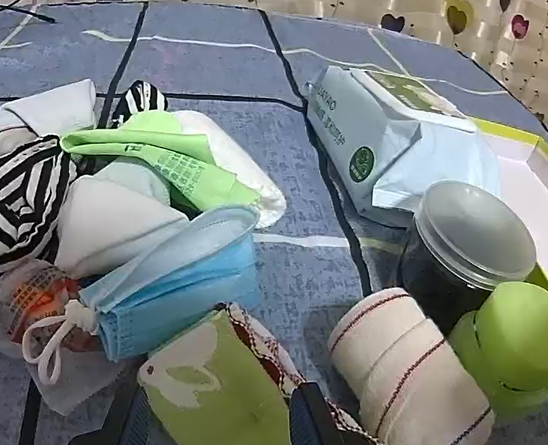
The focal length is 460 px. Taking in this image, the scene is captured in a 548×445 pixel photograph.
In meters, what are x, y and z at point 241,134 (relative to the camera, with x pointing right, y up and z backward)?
(-0.021, 0.059, -0.307)

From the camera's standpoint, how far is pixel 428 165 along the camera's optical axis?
238mm

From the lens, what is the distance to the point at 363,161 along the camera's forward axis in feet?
0.864

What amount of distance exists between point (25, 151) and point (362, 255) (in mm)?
179

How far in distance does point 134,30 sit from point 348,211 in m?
0.316

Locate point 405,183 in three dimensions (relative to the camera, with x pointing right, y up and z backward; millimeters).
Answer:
(70, 22, -238)

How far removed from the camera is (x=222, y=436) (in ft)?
0.456

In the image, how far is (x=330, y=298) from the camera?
0.705 feet

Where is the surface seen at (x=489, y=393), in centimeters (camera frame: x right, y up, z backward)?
(8.7, -6.3, -15.8)

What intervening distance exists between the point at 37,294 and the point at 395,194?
0.180 meters

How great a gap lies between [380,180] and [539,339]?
11.7cm

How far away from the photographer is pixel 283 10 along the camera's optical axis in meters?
0.596

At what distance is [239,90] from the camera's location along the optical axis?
36.1 centimetres

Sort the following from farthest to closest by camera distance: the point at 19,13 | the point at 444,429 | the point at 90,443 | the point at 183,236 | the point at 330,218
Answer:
the point at 19,13
the point at 330,218
the point at 183,236
the point at 444,429
the point at 90,443

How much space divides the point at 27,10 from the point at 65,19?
8.1 cm

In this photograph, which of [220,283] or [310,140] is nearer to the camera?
[220,283]

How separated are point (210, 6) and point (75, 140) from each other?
0.406 metres

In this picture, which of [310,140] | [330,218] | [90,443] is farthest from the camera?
[310,140]

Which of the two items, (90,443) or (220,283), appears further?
(220,283)

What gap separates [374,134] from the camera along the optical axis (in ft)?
0.847

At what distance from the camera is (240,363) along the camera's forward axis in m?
0.150

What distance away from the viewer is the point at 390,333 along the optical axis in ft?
0.533

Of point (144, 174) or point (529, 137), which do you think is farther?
point (529, 137)
